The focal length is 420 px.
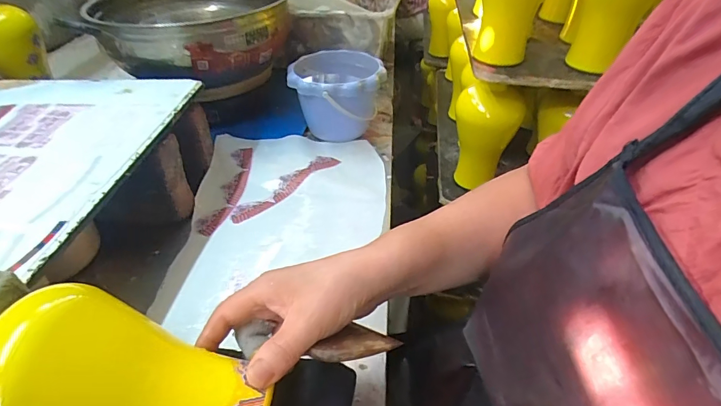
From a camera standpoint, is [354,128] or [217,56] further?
[354,128]

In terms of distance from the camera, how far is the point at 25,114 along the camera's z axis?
532 millimetres

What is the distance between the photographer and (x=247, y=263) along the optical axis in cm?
49.0

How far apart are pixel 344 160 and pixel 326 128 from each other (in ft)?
0.22

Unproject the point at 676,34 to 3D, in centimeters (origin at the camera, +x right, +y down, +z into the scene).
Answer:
(16.6, -8.8, 22.6)

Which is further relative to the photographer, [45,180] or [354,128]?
[354,128]

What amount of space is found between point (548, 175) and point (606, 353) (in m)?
0.19

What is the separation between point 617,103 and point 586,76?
331 mm

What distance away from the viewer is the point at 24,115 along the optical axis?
52.8 cm

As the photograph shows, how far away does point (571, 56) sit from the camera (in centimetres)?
57.5

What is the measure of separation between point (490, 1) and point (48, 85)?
0.62 m

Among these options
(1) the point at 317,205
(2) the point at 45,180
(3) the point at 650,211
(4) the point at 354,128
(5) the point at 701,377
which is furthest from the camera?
(4) the point at 354,128

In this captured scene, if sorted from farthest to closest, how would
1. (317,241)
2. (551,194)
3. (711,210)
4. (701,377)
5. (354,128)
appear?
1. (354,128)
2. (317,241)
3. (551,194)
4. (711,210)
5. (701,377)

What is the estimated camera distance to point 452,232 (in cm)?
34.7

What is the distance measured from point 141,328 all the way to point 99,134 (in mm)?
313

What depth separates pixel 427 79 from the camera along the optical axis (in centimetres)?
136.9

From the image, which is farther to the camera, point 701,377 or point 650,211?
point 650,211

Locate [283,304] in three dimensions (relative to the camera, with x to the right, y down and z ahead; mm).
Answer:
(-56, 74, 297)

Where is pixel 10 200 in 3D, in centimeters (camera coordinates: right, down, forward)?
(-33.6, -0.2, 38.9)

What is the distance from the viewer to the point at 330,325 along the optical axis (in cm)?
28.2

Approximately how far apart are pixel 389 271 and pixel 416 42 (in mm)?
2262

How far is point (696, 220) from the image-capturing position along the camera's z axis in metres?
0.20

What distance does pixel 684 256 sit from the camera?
7.80 inches
